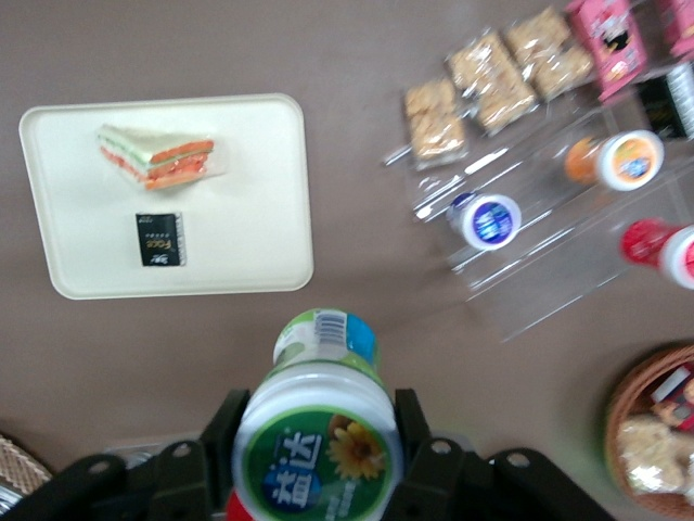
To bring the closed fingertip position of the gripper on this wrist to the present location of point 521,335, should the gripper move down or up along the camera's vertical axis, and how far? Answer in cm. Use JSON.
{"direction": "down", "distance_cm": 5.9}

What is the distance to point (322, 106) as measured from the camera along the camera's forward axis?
55.5 centimetres

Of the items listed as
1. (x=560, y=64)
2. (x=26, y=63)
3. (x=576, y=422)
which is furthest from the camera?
(x=576, y=422)

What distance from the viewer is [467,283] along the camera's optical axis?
60.6 centimetres

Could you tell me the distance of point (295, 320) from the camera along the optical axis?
0.20 m

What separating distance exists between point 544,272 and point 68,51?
713 millimetres

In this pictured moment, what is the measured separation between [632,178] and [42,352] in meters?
0.81

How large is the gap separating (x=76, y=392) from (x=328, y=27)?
0.66m

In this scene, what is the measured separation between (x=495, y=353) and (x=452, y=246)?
7.07 inches

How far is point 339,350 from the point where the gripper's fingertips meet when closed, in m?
0.02

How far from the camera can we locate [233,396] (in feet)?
0.45

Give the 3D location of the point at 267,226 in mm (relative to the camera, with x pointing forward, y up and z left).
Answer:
(588, 49, 119)

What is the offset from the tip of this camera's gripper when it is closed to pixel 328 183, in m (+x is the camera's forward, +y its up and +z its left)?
(0.422, 0.160, 0.023)

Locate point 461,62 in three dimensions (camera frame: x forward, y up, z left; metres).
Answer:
(0.519, 0.248, -0.137)

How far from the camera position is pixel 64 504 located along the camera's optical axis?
0.284ft

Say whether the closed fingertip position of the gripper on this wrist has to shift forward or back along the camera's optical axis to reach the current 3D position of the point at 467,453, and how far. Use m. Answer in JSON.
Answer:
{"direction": "back", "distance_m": 0.047}

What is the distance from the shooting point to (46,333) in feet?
2.06

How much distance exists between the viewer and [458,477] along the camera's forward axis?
0.305 feet

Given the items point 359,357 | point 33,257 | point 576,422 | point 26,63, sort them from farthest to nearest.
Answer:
1. point 576,422
2. point 33,257
3. point 26,63
4. point 359,357

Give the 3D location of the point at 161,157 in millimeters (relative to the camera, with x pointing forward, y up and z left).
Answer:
(492, 122, 226)

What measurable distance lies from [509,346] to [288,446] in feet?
1.87

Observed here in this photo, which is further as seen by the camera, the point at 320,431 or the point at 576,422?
the point at 576,422

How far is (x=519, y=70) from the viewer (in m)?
0.52

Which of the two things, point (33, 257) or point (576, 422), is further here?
point (576, 422)

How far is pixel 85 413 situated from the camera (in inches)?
25.86

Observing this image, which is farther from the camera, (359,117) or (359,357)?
(359,117)

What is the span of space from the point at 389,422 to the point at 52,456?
2.589ft
